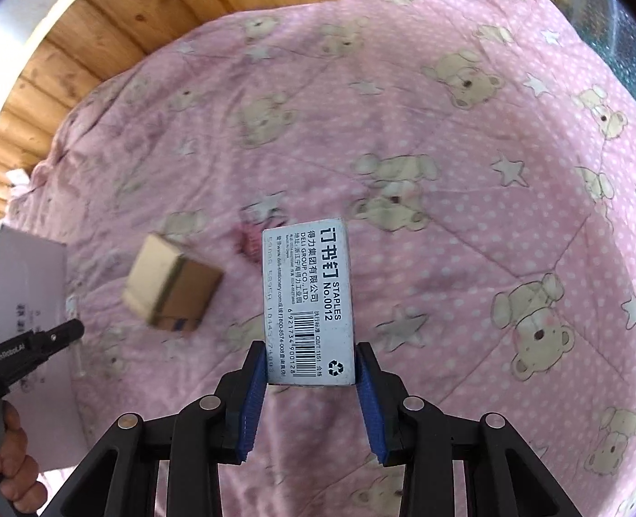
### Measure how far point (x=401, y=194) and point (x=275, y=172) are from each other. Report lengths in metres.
0.091

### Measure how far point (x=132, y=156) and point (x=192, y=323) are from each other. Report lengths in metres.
0.232

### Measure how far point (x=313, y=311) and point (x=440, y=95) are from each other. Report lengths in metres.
0.187

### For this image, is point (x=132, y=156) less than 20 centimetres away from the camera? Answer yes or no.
No.

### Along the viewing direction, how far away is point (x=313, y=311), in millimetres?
107

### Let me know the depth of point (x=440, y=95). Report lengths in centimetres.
17.5

